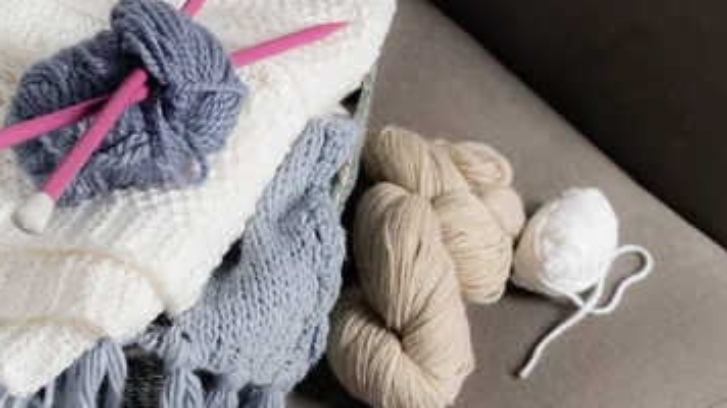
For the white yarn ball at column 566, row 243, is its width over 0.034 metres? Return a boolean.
true
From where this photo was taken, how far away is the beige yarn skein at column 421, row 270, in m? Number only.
1.40
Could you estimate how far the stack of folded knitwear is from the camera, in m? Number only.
1.25
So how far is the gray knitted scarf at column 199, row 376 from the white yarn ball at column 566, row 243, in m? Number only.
0.30
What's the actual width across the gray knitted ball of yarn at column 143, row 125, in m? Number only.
0.14
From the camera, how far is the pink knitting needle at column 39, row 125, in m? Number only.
1.23
